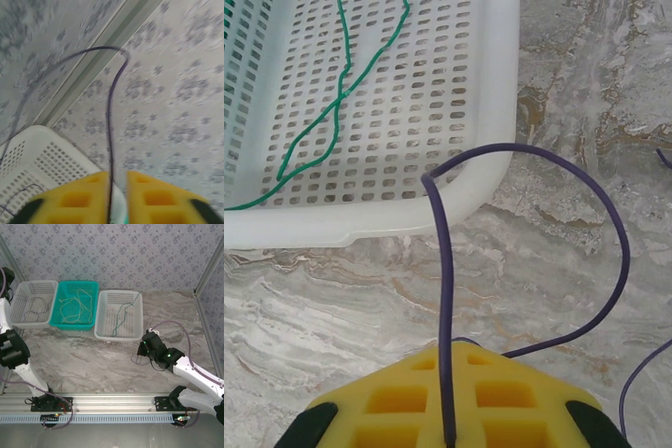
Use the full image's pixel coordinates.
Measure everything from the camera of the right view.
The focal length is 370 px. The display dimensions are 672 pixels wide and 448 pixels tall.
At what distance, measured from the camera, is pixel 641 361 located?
18.8cm

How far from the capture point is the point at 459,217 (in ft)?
0.424

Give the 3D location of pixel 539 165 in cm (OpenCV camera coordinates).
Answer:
(5.8, -3.7, 23.2)

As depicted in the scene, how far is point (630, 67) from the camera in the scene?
231 mm

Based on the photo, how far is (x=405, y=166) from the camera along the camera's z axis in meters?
0.255

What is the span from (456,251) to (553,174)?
78 mm

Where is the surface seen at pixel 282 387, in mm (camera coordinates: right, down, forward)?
(-114, 112, 247)

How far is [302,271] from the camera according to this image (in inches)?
10.48

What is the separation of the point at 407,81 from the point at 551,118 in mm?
110

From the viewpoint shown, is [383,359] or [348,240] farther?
[383,359]

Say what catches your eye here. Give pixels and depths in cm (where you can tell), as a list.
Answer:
- table (286,308): 26.2 cm
- purple cable (622,252)

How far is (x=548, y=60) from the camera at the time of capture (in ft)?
0.818

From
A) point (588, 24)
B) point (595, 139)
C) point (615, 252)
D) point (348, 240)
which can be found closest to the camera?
point (348, 240)

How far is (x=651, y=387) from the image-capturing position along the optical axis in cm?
18.4

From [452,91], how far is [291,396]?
0.238 meters

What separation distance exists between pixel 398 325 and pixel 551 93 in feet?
0.598

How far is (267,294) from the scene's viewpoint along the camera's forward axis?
0.887 ft

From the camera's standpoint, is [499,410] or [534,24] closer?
[499,410]
